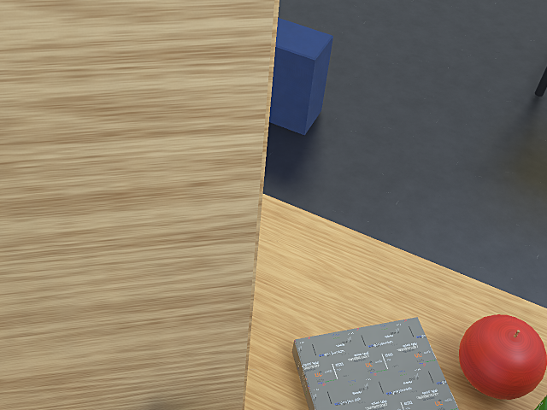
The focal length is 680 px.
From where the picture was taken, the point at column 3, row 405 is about 47 cm away.
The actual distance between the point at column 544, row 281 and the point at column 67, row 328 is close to 154 cm.
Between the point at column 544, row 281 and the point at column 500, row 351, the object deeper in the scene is the point at column 544, row 281.
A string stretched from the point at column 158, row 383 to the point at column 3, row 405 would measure 11 cm.
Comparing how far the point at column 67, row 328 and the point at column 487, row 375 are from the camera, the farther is the point at column 487, row 375.
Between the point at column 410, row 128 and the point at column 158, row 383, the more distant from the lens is the point at column 410, row 128.
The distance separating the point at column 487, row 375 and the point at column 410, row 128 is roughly 150 cm.
